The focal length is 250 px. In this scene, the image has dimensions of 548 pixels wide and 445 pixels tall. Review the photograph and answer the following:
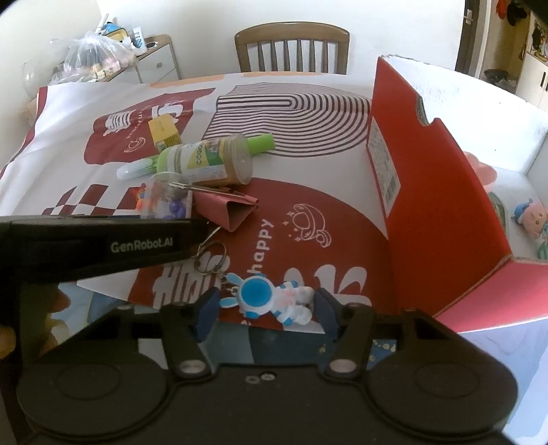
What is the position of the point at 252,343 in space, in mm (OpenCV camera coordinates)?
(-10, 70, 152)

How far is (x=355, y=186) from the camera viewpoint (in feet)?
0.730

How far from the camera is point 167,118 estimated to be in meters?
0.277

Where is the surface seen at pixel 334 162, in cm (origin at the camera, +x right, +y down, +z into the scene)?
(6.6, -7.2, 24.2)

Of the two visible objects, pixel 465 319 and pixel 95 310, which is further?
pixel 95 310

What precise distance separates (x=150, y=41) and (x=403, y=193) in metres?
1.202

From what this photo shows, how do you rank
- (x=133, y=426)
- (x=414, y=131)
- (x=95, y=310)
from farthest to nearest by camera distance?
(x=95, y=310)
(x=414, y=131)
(x=133, y=426)

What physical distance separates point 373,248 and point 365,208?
0.040m

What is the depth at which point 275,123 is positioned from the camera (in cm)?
28.6

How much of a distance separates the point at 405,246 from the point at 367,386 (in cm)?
12.6

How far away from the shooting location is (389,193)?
18.6 cm

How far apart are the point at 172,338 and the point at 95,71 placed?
89.4cm

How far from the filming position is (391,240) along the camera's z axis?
179 mm

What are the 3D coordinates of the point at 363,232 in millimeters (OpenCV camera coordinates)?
(76, -1, 193)

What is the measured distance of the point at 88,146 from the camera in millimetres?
333

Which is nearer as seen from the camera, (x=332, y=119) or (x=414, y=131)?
(x=414, y=131)

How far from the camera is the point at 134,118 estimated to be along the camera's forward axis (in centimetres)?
34.0

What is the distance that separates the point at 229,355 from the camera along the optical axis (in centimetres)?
14.9

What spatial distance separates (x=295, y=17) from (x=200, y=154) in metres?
0.966

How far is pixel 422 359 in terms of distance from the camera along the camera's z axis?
5.4cm

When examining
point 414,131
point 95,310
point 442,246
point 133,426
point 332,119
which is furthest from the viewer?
point 332,119

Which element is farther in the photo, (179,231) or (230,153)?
(230,153)

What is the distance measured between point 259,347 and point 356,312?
0.282 feet
